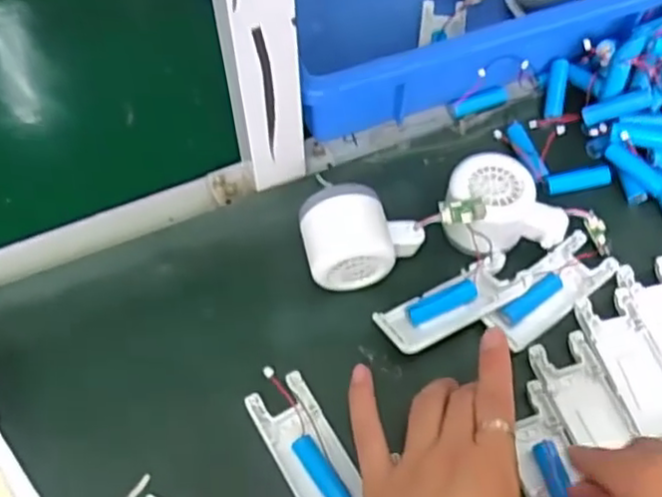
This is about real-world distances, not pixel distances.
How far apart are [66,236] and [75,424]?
140mm

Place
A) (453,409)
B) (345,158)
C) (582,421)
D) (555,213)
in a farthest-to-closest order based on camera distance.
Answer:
(345,158), (555,213), (582,421), (453,409)

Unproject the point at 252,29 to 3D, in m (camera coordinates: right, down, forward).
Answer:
(-0.045, -0.127, 0.398)

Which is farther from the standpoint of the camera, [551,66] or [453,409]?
[551,66]

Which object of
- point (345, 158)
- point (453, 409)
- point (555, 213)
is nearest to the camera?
point (453, 409)

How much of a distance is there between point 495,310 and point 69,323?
28.8cm

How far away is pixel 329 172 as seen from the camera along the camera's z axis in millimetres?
537

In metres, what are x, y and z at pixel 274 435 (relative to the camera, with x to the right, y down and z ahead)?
(-0.035, 0.117, 0.429)

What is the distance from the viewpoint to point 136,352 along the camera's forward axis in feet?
1.493

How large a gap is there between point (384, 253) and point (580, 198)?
17.4 centimetres

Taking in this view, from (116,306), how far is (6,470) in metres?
0.121

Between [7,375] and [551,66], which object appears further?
[551,66]

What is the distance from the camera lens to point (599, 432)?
0.427m

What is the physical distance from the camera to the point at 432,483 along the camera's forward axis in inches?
13.59

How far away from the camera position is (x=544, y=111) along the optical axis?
0.570 m

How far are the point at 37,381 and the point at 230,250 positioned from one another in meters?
0.156

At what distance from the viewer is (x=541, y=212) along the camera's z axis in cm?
47.2

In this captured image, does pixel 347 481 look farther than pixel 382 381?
No

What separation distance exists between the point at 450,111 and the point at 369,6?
0.175 metres

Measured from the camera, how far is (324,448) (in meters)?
0.414

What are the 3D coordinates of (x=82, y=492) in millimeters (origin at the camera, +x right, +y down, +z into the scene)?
(-150, 147, 414)

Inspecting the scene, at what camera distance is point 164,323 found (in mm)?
465

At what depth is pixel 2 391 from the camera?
0.437 meters
